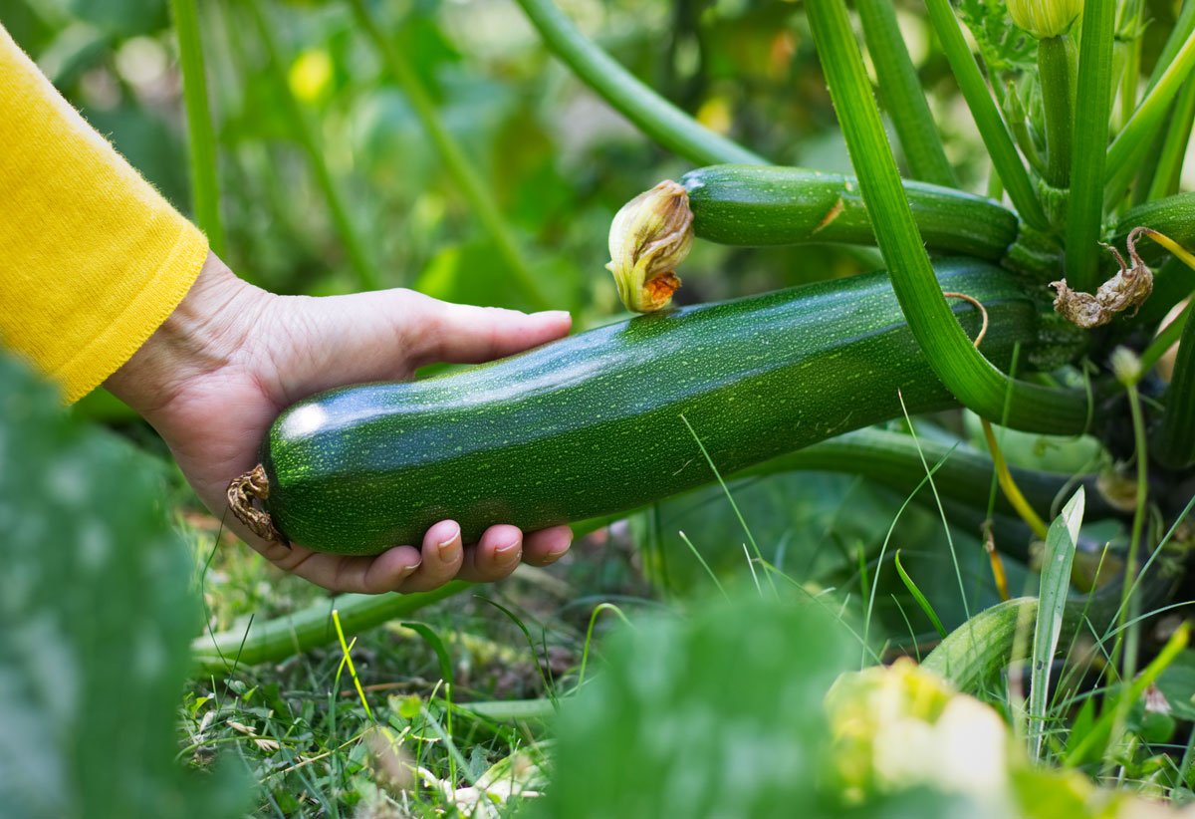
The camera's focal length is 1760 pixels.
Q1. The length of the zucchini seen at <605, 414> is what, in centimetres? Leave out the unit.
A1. 30.3

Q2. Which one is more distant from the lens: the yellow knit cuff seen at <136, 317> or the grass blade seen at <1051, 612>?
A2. yellow knit cuff

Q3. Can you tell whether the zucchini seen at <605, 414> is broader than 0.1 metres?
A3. nope

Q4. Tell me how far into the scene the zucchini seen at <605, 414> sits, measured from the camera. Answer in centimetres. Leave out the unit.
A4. 64.1

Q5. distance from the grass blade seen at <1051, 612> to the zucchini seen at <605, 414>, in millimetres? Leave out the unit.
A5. 175

